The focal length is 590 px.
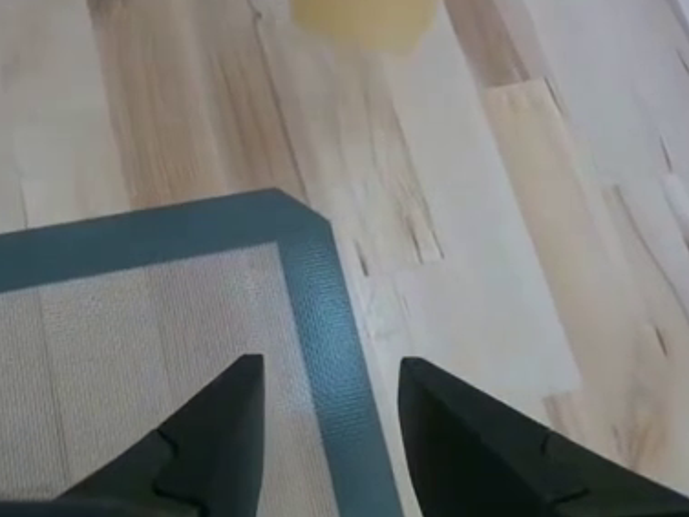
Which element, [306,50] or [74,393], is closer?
[74,393]

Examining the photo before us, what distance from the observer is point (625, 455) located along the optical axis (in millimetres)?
266

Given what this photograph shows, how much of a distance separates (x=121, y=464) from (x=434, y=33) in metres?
0.288

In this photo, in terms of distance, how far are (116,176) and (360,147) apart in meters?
0.112

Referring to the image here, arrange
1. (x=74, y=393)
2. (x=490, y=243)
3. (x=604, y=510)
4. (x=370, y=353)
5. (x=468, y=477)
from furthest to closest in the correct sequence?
(x=490, y=243) > (x=370, y=353) > (x=74, y=393) > (x=468, y=477) > (x=604, y=510)

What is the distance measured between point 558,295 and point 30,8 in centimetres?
27.9

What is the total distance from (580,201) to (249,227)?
159mm

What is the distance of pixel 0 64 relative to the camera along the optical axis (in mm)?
255

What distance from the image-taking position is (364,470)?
24.0 cm

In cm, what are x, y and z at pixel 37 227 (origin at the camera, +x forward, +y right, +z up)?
(23.9, -13.1, 1.3)

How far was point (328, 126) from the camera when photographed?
0.280 meters

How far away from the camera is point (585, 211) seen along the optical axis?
29.6cm

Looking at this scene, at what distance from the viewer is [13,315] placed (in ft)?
0.745

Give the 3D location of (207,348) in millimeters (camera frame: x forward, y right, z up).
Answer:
(240, -57, -37)

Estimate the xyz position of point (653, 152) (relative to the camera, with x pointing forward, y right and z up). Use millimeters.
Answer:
(314, 152, 52)

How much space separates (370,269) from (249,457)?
0.608ft

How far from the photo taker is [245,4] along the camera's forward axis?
289mm

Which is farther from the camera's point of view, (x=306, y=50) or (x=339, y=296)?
(x=306, y=50)

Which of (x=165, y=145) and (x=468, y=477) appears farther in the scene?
(x=165, y=145)

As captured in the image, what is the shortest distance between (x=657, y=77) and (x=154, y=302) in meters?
0.278

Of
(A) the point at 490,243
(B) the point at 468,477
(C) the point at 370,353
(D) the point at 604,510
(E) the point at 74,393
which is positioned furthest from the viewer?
(A) the point at 490,243

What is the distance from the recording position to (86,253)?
0.240m

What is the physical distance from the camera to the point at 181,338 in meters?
0.239
